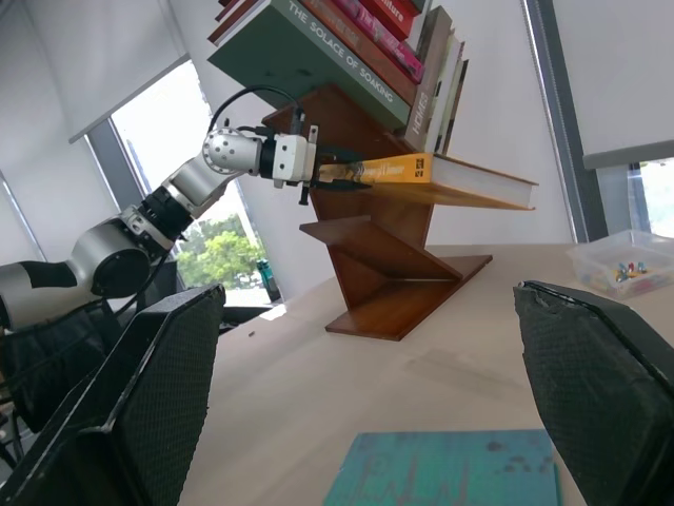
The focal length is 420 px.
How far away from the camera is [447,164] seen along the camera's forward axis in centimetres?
38.5

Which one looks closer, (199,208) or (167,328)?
(167,328)

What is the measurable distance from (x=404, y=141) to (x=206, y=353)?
0.536 metres

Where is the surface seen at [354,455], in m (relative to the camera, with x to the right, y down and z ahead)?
(0.020, 0.168, 0.339)

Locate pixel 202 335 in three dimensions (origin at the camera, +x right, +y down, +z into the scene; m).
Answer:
(-0.026, 0.017, 0.086)

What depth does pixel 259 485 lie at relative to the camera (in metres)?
0.386

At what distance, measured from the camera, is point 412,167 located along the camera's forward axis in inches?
15.31

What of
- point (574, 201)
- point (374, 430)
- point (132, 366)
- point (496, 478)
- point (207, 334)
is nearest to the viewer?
point (132, 366)

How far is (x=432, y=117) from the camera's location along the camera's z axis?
1.992ft

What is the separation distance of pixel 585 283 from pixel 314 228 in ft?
1.222

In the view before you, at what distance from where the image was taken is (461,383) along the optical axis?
0.419 meters

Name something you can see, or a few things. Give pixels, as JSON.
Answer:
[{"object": "windows", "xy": [230, 234]}]

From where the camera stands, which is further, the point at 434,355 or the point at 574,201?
the point at 574,201

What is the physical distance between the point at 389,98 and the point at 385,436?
406 mm

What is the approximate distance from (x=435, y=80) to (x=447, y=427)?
0.481 metres

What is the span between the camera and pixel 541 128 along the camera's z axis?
0.833 metres

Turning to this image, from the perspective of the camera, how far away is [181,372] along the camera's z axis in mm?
75

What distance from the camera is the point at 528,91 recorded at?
2.763 ft
